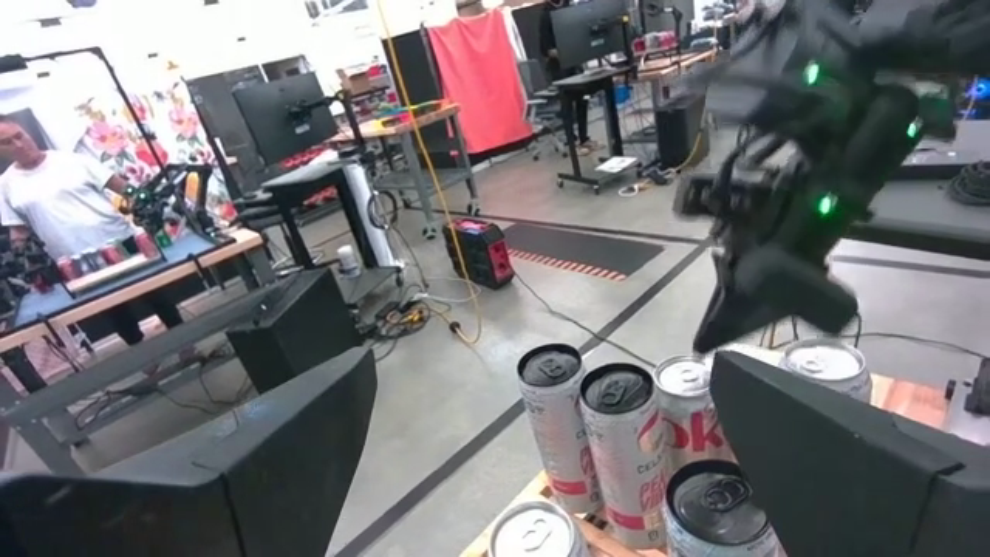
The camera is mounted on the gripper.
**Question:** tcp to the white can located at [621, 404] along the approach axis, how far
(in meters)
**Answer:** 0.206

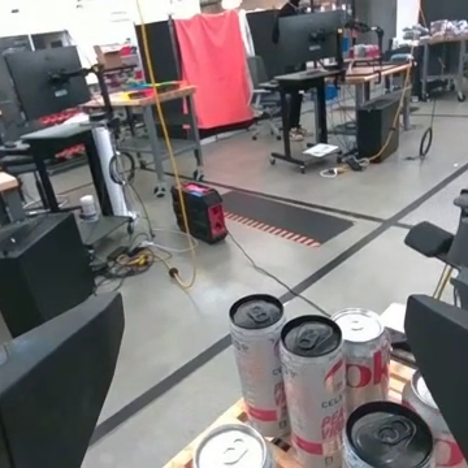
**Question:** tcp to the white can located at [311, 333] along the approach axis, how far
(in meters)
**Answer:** 0.224

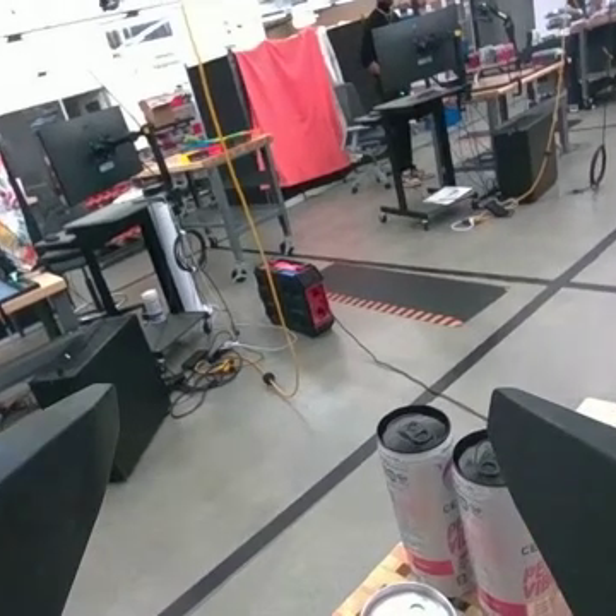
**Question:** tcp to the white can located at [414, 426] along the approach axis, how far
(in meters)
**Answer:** 0.261

